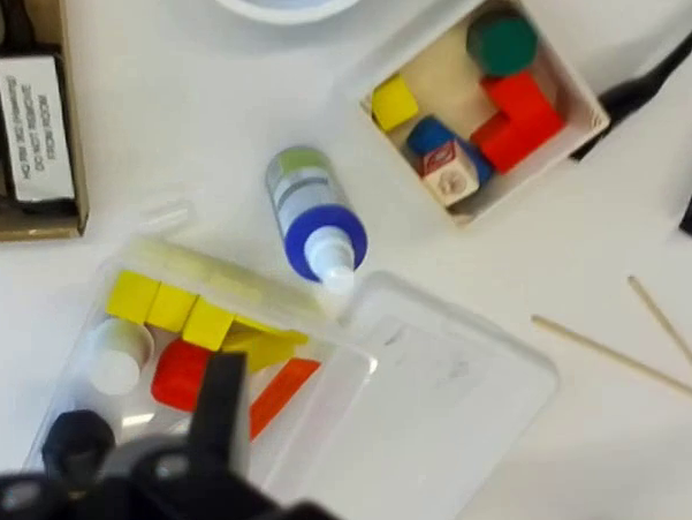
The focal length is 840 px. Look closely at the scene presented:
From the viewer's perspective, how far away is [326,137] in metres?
0.66

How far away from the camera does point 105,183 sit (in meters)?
0.64

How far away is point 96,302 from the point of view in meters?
0.67

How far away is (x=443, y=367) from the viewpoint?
29.74 inches

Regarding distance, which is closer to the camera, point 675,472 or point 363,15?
point 363,15

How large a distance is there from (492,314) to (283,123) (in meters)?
0.25

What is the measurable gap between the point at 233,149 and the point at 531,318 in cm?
30.5

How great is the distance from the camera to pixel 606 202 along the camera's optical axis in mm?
725

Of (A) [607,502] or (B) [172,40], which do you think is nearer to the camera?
(B) [172,40]

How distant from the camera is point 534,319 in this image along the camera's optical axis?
759 millimetres

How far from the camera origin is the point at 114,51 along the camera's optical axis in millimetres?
610

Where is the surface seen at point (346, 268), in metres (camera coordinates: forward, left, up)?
(0.507, 0.000, -0.005)

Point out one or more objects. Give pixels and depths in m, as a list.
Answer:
- white-labelled black block (36, 132): 0.590 m

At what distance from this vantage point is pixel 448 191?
2.074ft

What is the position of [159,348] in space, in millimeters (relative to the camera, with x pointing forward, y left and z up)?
(698, 156, -74)

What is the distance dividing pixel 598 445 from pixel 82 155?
55.0 cm

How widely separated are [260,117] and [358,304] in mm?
180
